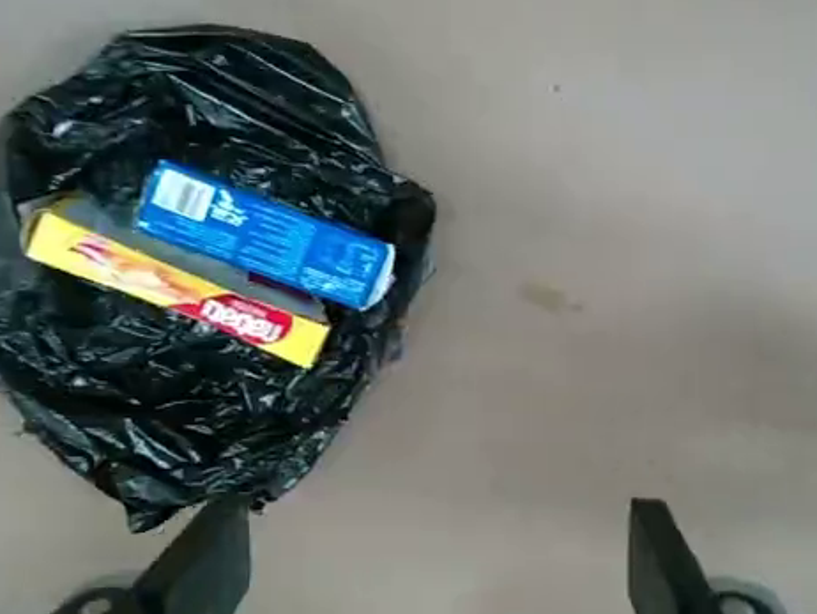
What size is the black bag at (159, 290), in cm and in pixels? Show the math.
True size ≈ 35.1 cm
Opposite edges: (29, 430), (349, 87)
Size in the image = √((349 - 29)² + (430 - 87)²) = 469 px
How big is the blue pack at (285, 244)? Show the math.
True size ≈ 18.7 cm
Opposite edges: (143, 193), (389, 283)
Size in the image = √((389 - 143)² + (283 - 193)²) = 262 px
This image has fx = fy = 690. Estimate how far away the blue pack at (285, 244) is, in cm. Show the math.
Distance from the camera = focal length × true size / size in the image = 690 × 18.7 / 262 = 49.2 cm
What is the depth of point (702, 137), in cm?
64.7
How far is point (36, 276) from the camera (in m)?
0.479
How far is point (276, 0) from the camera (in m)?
0.508
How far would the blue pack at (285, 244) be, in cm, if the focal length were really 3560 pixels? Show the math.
Distance from the camera = focal length × true size / size in the image = 3560 × 18.7 / 262 = 254.1 cm
